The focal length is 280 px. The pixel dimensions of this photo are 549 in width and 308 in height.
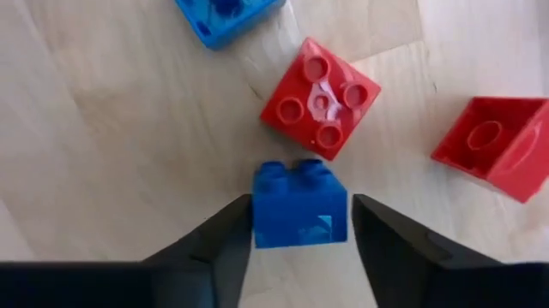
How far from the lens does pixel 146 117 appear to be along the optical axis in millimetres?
112

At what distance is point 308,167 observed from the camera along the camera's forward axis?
11.2 centimetres

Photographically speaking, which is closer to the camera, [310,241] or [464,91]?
[310,241]

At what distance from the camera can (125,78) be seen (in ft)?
0.355

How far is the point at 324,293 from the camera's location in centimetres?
13.6

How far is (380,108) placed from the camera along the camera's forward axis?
0.117 m

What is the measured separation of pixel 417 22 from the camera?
0.109m

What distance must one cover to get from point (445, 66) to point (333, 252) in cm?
9.5

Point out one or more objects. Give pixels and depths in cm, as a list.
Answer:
- small blue brick [300, 206]: 9.0 cm
- red four-stud brick [319, 97]: 9.3 cm

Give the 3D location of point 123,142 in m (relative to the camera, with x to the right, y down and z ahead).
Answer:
(-0.063, -0.005, 0.114)

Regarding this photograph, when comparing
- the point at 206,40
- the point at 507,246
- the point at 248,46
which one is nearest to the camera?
the point at 206,40

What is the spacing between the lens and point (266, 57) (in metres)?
0.109

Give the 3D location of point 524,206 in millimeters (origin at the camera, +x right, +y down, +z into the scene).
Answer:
(118, 25, 131)

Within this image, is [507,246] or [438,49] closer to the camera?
[438,49]

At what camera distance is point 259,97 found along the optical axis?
0.370 ft

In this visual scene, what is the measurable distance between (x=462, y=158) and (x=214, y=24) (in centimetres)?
10.1

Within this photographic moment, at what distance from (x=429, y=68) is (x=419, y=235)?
0.076 metres

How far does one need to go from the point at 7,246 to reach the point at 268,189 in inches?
4.80
